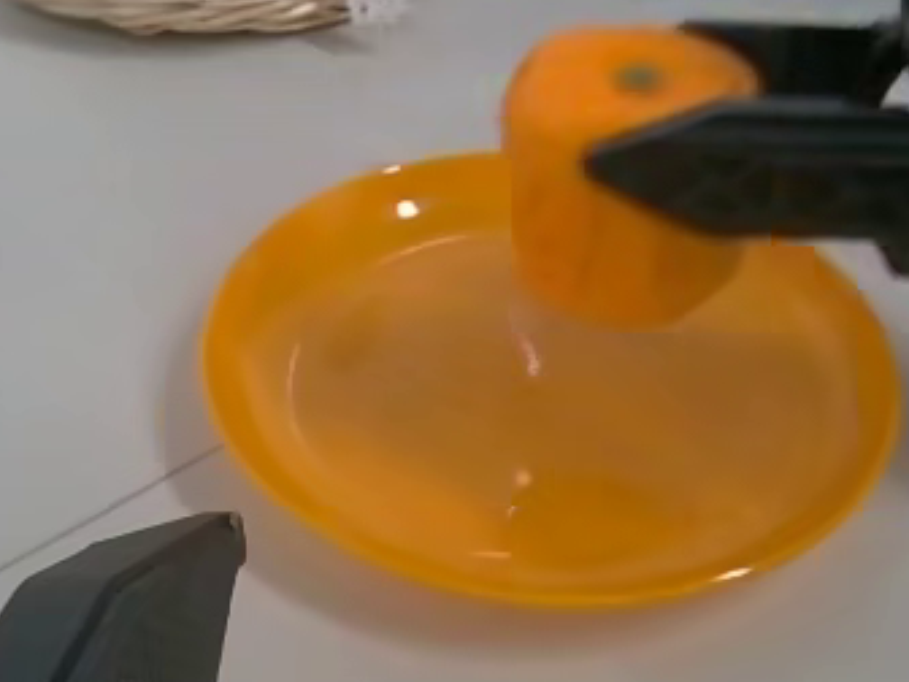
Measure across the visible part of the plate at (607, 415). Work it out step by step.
Physical size: about 17.9 cm
Edges: (218, 295), (867, 495)
Size in the image = sqrt((867 - 218)^2 + (495 - 295)^2) = 679 px
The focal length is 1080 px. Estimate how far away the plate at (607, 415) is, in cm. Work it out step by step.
Distance = focal length * physical size / size in the image = 1080 * 17.9 / 679 = 28.5 cm
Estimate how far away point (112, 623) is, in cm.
7.3
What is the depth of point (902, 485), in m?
0.29
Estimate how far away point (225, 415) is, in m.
0.26
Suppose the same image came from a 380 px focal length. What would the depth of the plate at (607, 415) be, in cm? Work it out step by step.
Distance = focal length * physical size / size in the image = 380 * 17.9 / 679 = 10.0 cm
